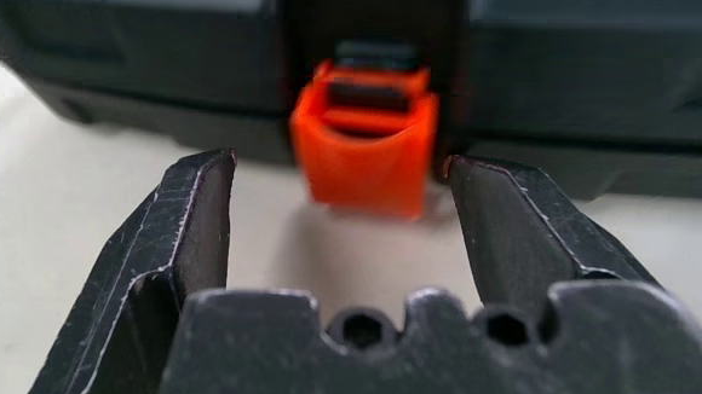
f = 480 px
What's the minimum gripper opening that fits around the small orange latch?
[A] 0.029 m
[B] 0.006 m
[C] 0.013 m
[A]
